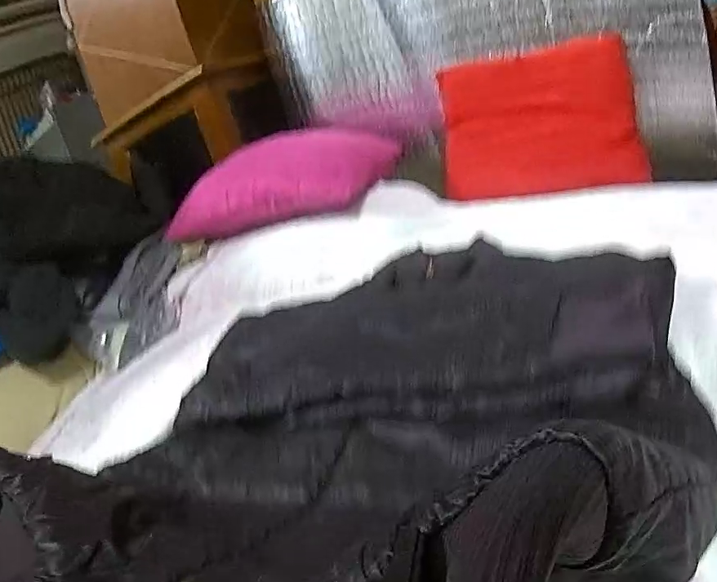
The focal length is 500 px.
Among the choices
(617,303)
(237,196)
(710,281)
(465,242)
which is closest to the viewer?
(617,303)

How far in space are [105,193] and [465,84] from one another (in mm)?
785

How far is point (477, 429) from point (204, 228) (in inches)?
29.12

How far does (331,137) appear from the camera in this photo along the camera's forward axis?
974mm

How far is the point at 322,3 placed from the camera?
3.576 feet

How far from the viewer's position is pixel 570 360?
0.334 m

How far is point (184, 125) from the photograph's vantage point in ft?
3.786

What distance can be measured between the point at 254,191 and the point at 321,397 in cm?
54.2

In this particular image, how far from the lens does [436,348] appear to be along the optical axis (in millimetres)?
399

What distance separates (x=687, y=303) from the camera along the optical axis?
418 millimetres

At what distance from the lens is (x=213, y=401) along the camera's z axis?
0.483 metres

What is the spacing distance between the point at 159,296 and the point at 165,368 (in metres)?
0.233

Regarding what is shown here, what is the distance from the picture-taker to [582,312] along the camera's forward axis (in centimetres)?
37.2

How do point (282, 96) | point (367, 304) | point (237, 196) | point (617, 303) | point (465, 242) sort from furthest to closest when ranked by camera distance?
point (282, 96), point (237, 196), point (465, 242), point (367, 304), point (617, 303)

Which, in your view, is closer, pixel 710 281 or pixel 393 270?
pixel 710 281

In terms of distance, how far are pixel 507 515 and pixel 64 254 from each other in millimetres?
962

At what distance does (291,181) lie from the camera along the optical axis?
834 millimetres

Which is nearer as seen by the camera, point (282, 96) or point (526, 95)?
point (526, 95)

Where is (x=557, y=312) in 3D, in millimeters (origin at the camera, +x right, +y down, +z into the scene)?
(163, 14, 393)

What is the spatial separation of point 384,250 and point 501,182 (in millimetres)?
287

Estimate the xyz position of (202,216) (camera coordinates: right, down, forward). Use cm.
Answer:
(-29.5, -14.9, 91.6)

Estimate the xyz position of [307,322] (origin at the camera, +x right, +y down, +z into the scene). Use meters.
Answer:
(-0.060, 0.036, 0.585)
